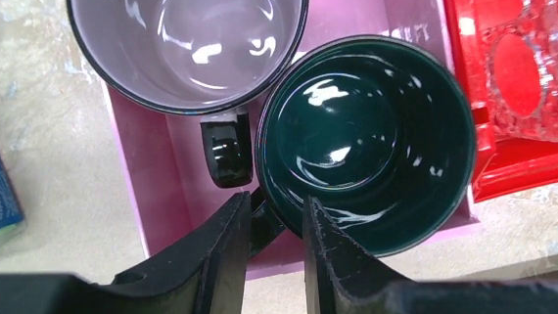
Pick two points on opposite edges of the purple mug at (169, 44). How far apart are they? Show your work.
Real span ≈ 8.0 cm
Opposite edges: (79, 44), (298, 44)
Span in the image = 298 - 79 = 219 px
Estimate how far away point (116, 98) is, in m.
0.17
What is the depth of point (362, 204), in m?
0.18
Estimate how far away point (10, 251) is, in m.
0.23
